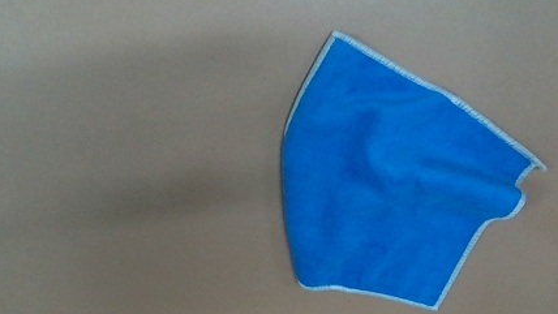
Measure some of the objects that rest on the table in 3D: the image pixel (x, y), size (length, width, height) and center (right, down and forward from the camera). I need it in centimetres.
- blue cloth: [391, 179], [22.5, 22.4, 2.2], [9.8, 3.9, 47.6] cm

